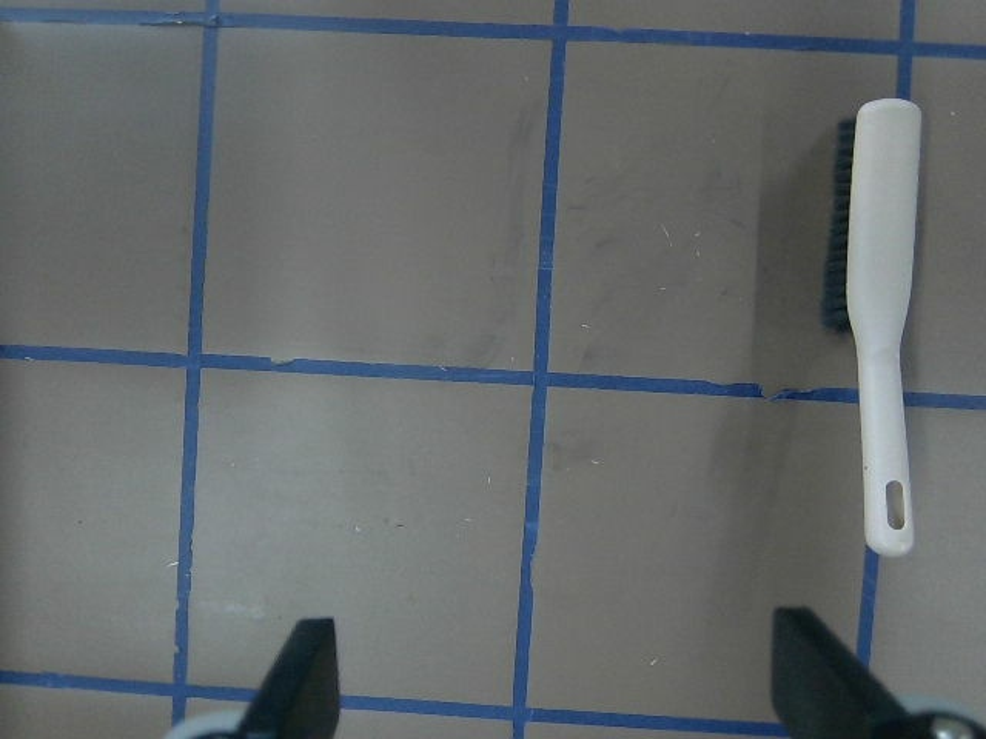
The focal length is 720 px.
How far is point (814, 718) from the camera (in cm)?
12.6
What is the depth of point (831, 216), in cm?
48.6
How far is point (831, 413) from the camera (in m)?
0.491
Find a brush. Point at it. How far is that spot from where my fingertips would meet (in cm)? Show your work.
Where the fingertips would meet: pixel (549, 629), depth ≈ 16.0 cm
Brush: pixel (871, 239), depth ≈ 43.6 cm
Forward = object depth − fingertip depth = 43.6 − 16.0 = 27.6 cm
Right of the fingertips ≈ 21.7 cm
Down from the fingertips ≈ -13.9 cm
Straight-line distance = √(forward² + right² + down²) = √(27.6² + 21.7² + (-13.9)²) = 37.8 cm
